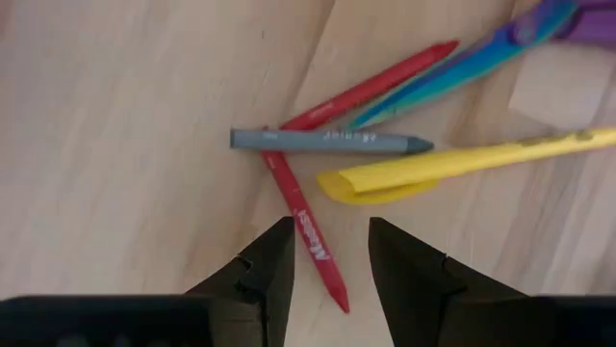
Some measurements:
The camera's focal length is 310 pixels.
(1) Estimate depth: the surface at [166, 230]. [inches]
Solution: 5.3 in.
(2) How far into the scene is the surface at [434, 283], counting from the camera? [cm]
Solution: 6.4 cm.
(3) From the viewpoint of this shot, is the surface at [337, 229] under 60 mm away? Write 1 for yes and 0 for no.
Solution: 0
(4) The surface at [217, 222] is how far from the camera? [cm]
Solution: 13.5 cm.
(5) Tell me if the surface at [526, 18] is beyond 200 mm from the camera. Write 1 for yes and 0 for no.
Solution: 0
